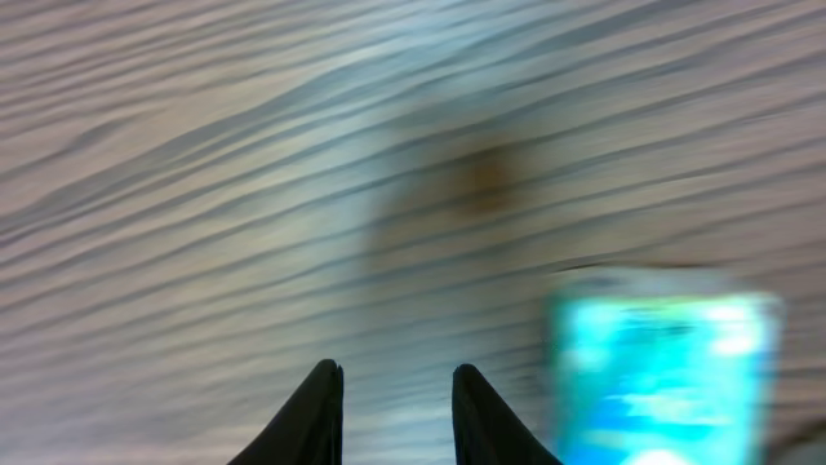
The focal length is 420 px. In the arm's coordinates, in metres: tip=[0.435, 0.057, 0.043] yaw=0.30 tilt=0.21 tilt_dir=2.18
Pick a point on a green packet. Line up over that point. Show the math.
Green packet: pixel (664, 331)
Spot straight below the gripper: (419, 302)
Offset right in the image ≈ 0.067 m
Offset up in the image ≈ 0.004 m
Image right, in the arm's axes = (cos(yaw), sin(yaw)) = (cos(0.30), sin(0.30)) = (0.955, 0.296)
Image up, in the arm's axes = (-sin(yaw), cos(yaw)) = (-0.296, 0.955)
Move = offset right × image right + offset up × image up = 0.067 × (0.955, 0.296) + 0.004 × (-0.296, 0.955) = (0.063, 0.024) m
Target = tip + move = (0.435, 0.057) + (0.063, 0.024) = (0.498, 0.081) m
Length of the move = √(0.063² + 0.024²) = 0.067 m
Lined up before the move (within 0.02 m)? 0.067 ≥ 0.02, so no
